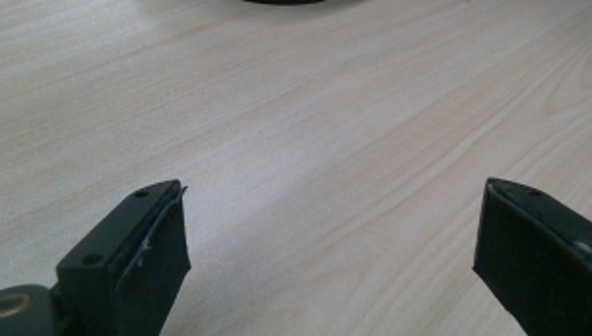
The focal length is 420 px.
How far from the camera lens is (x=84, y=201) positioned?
13.5 centimetres

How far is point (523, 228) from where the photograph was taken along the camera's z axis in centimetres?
8.2

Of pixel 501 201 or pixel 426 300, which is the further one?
pixel 426 300

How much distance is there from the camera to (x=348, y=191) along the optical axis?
6.44 inches

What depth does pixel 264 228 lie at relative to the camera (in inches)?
5.80

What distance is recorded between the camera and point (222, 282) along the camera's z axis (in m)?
0.134

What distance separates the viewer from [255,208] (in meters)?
0.150

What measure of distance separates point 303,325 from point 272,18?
137 mm

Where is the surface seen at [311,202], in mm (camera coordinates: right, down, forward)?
(6, 13, 157)

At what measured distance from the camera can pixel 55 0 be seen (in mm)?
170

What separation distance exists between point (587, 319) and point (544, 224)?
1.7 centimetres

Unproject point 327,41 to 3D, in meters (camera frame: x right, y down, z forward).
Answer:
(0.015, -0.060, 0.200)

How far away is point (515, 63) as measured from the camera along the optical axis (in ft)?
0.759

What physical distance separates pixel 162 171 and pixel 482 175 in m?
0.135

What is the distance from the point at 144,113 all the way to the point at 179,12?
5.6 cm

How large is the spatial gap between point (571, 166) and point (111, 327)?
216 millimetres

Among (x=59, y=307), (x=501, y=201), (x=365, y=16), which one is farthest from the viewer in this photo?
(x=365, y=16)

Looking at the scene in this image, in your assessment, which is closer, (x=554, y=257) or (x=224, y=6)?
(x=554, y=257)

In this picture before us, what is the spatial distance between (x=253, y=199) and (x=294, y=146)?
29 millimetres

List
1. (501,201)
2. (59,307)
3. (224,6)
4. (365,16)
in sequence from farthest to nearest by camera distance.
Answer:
(365,16) > (224,6) > (501,201) > (59,307)

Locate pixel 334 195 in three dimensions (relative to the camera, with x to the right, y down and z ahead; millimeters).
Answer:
(15, 10, 161)

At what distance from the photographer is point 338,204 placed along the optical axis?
160mm

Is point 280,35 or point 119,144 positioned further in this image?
point 280,35
